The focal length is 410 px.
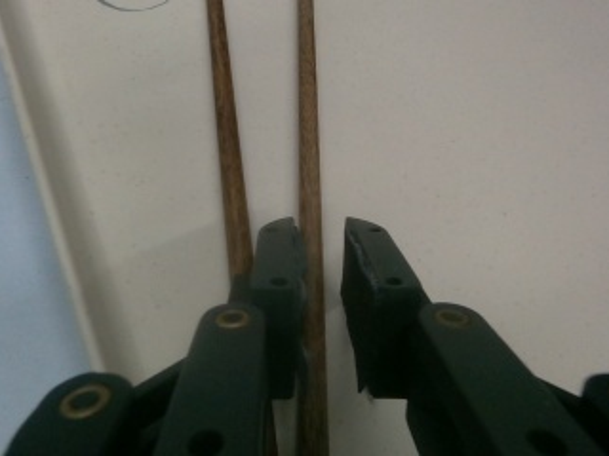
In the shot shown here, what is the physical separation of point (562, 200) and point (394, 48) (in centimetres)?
8.2

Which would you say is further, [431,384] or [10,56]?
[10,56]

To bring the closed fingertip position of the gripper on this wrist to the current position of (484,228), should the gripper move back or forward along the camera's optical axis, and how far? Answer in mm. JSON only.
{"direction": "forward", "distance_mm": 25}

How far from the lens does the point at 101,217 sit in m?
0.11

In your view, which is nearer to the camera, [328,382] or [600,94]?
[328,382]

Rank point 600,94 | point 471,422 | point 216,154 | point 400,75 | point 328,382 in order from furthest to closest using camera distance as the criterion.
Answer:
point 600,94
point 400,75
point 216,154
point 328,382
point 471,422

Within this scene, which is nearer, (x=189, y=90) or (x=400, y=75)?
(x=189, y=90)

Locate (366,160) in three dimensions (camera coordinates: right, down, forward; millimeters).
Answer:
(20, -22, 136)

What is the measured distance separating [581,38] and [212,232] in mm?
185

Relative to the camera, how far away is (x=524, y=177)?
0.15 m

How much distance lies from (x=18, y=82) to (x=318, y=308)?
0.11 m

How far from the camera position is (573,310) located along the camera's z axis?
137 mm

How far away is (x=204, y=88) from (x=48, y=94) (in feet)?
0.15

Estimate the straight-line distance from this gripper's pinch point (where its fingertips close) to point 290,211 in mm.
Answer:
14

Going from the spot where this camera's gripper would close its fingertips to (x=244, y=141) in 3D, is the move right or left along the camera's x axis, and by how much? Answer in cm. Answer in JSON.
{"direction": "left", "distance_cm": 2.1}

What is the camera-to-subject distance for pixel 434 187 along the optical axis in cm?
13.9

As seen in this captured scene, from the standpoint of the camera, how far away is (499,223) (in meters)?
0.14

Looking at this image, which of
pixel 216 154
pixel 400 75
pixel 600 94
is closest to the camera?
pixel 216 154

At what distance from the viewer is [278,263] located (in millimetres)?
82

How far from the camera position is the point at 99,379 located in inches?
2.30

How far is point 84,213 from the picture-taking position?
10.7cm

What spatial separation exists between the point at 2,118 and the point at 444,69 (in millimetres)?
150

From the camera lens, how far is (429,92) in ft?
0.51

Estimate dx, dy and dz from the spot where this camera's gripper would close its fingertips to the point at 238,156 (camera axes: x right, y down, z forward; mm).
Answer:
(-23, -29, 10)

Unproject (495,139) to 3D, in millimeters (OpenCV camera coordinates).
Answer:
(69, -32, 154)

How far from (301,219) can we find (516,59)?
12.4cm

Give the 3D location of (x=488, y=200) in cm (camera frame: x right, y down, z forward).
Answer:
(6.2, -0.9, 14.3)
